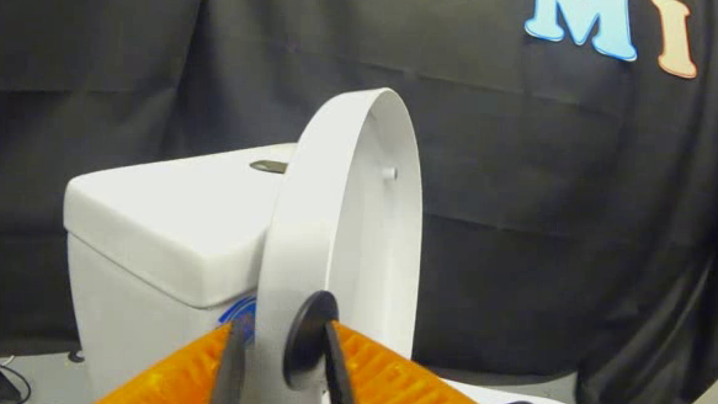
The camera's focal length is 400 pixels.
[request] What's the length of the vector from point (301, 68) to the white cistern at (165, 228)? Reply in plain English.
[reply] 86.3 centimetres
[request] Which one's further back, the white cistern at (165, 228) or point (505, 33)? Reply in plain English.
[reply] Point (505, 33).
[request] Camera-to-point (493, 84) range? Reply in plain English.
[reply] 93.4 centimetres.
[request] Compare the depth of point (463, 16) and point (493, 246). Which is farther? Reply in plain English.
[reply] Point (493, 246) sits farther back.
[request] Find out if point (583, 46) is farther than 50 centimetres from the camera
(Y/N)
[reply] Y.
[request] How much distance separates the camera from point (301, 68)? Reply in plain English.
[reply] 94.1 centimetres from the camera.
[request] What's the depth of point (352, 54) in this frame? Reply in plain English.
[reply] 92.9 centimetres or so.
